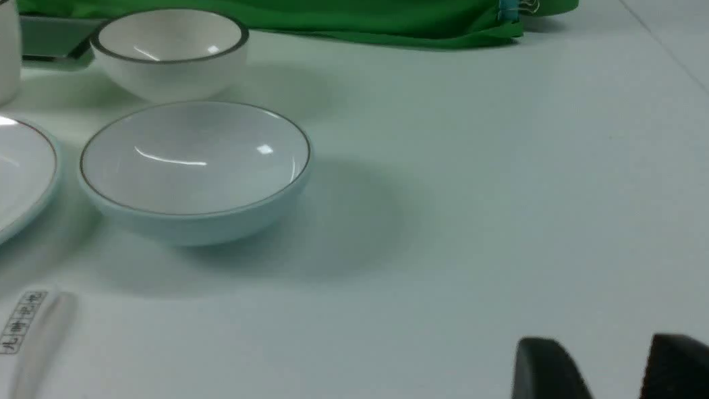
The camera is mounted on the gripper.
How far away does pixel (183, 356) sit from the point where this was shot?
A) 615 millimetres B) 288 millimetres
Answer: B)
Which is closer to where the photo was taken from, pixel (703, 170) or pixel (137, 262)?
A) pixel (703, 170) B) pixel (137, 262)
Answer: B)
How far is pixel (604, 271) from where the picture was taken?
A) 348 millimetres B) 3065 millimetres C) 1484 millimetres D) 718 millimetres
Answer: A)
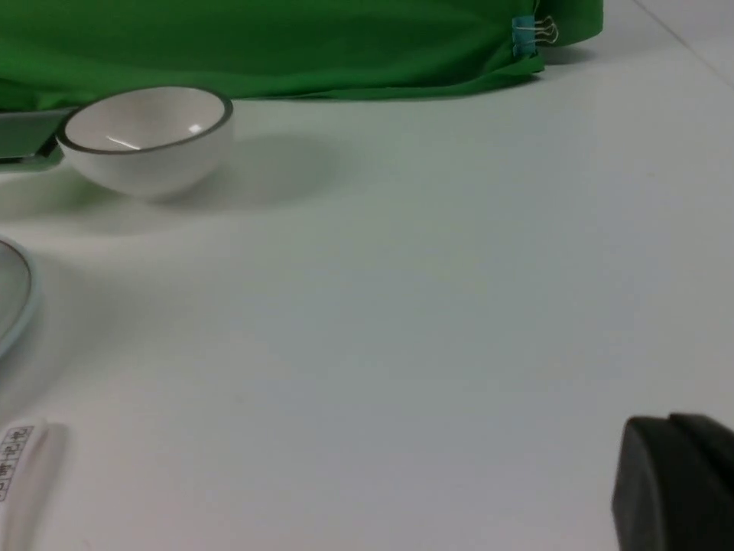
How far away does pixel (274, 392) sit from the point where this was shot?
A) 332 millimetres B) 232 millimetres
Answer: A)
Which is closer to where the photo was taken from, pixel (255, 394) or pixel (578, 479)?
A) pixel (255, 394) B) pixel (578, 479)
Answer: B)
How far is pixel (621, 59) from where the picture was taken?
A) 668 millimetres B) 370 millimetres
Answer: A)
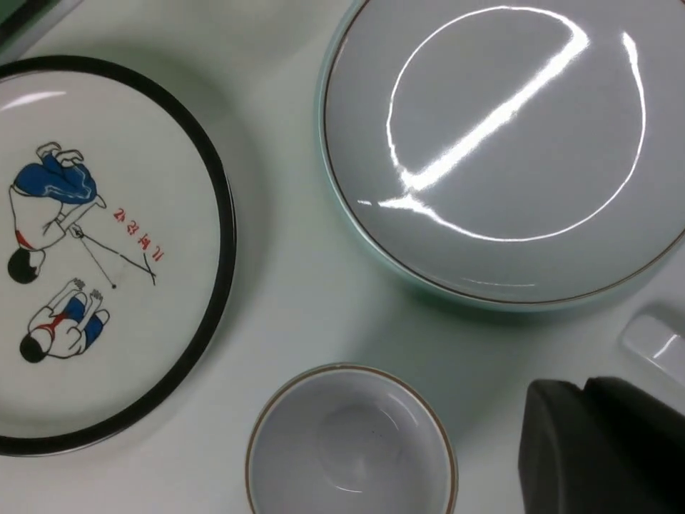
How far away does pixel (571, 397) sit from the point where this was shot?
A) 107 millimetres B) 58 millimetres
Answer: A)
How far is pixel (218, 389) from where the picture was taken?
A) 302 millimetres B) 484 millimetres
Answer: A)
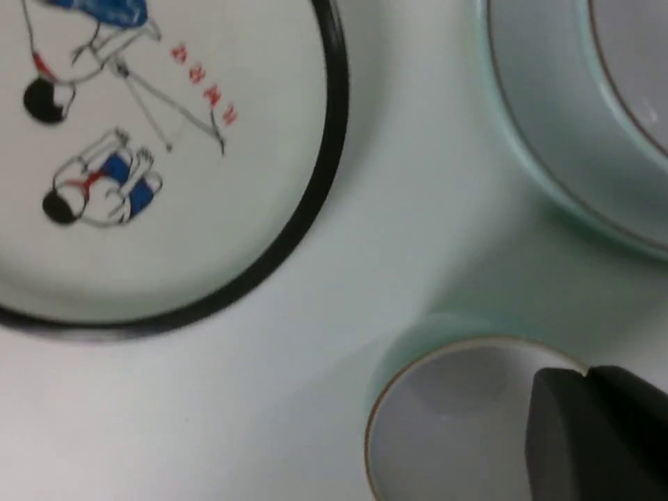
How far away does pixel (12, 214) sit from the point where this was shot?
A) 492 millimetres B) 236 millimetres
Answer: B)
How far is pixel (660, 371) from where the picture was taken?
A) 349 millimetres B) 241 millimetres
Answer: B)
